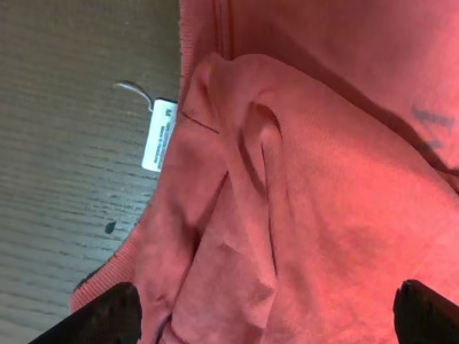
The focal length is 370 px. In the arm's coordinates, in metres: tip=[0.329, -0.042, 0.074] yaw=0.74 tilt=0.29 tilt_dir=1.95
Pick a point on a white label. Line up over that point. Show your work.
White label: at (165, 107)
Going straight down, the gripper lands at: (250, 216)
Error right in the picture ≈ -0.038 m
Error up in the picture ≈ 0.046 m
Picture right, in the arm's axes = (cos(yaw), sin(yaw)) = (cos(0.74), sin(0.74)) = (0.738, 0.674)
Picture up, in the arm's axes = (-sin(yaw), cos(yaw)) = (-0.674, 0.738)
Move = error right · picture right + error up · picture up = -0.038 · (0.738, 0.674) + 0.046 · (-0.674, 0.738) = (-0.059, 0.008) m
Target = tip + move = (0.329, -0.042) + (-0.059, 0.008) = (0.270, -0.034) m
Distance to move = √((-0.059)² + 0.008²) = 0.060 m
Lined up before moving (within 0.02 m)? 0.060 ≥ 0.02, so no
